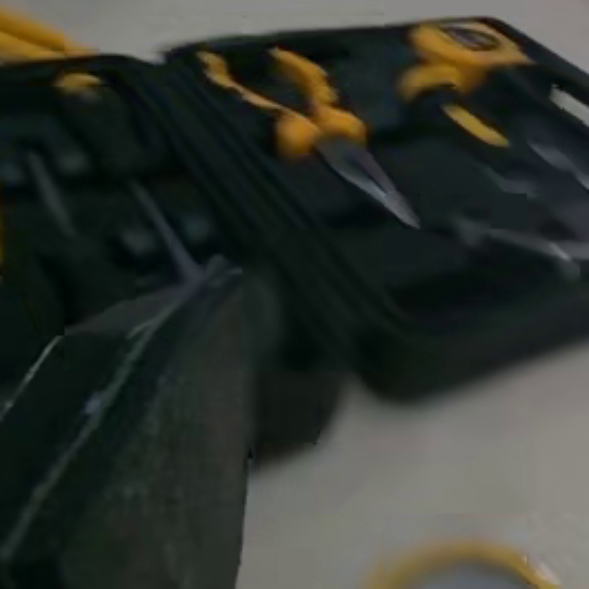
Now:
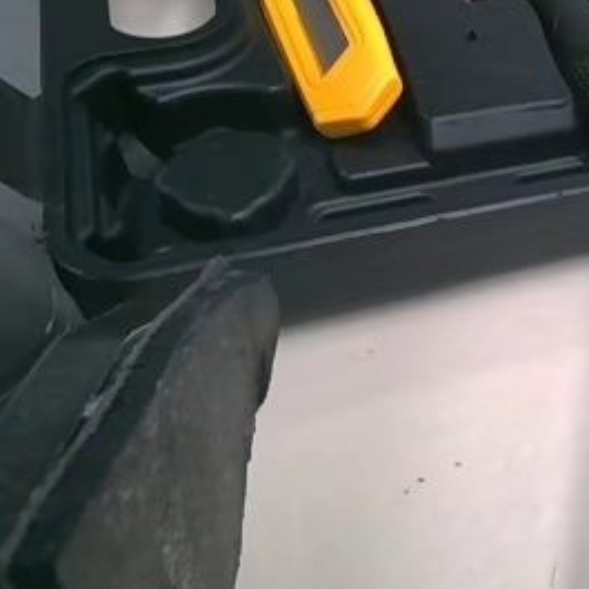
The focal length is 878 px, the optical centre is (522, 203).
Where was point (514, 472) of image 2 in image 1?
out of view
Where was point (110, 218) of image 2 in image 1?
out of view
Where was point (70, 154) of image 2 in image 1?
out of view
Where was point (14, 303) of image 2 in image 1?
out of view
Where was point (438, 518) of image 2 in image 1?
out of view
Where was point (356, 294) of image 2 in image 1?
out of view
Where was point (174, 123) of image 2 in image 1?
out of view
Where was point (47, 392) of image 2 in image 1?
on the gripper
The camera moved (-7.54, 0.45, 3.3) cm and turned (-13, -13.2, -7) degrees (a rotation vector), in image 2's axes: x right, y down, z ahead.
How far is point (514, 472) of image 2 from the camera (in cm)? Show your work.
Match in image 1: out of view, so can't triangulate
Estimated depth ≈ 16.5 cm
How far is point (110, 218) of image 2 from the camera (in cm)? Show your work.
Match in image 1: out of view, so can't triangulate
Estimated depth ≈ 17.4 cm
